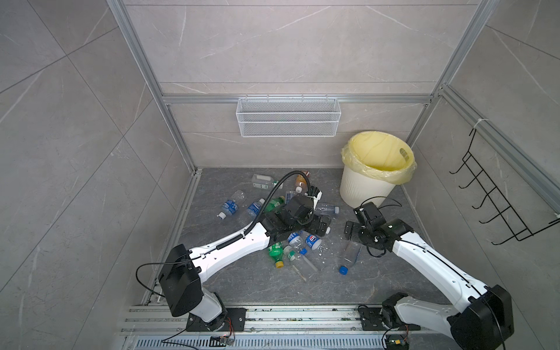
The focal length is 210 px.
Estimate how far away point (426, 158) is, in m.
1.031
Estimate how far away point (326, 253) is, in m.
0.895
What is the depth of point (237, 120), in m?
0.888
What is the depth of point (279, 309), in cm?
78.2
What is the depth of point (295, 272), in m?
0.848
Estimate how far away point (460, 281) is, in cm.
43.5
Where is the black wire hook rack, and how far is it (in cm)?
(481, 182), 73.8 cm
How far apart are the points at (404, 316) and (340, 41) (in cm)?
93.8
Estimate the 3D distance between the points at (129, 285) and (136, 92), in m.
0.727
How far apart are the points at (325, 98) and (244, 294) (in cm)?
86.4
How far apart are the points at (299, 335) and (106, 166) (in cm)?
83.6
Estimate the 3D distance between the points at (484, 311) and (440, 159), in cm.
72.6
